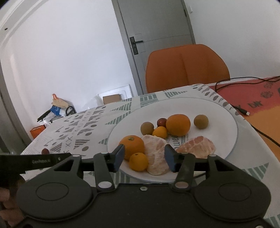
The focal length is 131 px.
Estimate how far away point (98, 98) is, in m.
1.699
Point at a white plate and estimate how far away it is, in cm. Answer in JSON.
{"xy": [218, 112], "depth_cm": 20.6}
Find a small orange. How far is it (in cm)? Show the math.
Pixel: (138, 161)
Endpoints: (128, 162), (148, 162)
Apparent span = 148 - 128 = 20 px
Real span ~ 2.6 cm
Distance = focal length * real span / apparent span = 131 * 2.6 / 20 = 17.0 cm
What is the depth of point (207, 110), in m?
0.229
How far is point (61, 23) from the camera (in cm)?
124.5
